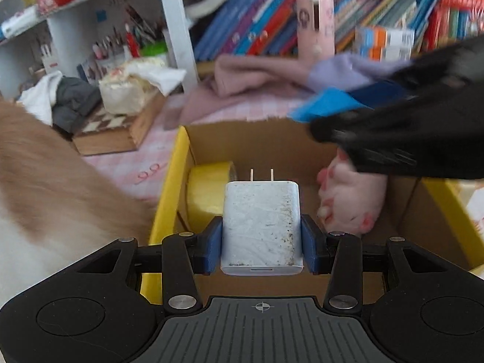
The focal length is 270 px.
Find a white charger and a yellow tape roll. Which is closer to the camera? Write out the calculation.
White charger: at (262, 239), depth: about 13.0 cm
Yellow tape roll: at (208, 179), depth: about 27.5 cm
Depths: 13.0 < 27.5
Answer: white charger
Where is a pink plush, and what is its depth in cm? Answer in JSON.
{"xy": [351, 197], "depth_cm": 26.4}
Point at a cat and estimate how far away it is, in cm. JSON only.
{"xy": [41, 209], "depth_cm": 16.7}
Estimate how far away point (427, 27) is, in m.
0.589
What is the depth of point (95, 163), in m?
0.451
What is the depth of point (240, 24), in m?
0.612
